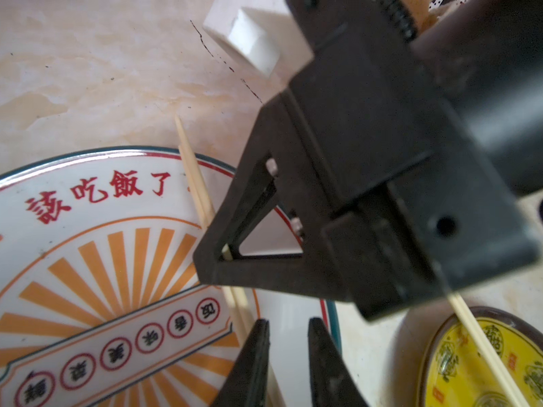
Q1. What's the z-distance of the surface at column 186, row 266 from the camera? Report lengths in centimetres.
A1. Approximately 13.8cm.

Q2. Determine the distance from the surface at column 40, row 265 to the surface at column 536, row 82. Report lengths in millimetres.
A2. Approximately 194mm.

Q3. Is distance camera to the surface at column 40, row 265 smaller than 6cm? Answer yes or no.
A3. No.

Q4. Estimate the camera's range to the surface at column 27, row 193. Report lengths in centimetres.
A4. Approximately 12.7cm.

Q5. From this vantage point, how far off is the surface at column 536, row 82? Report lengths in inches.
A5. Approximately 1.6in.

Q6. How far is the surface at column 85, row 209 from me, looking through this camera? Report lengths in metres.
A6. Approximately 0.137m.

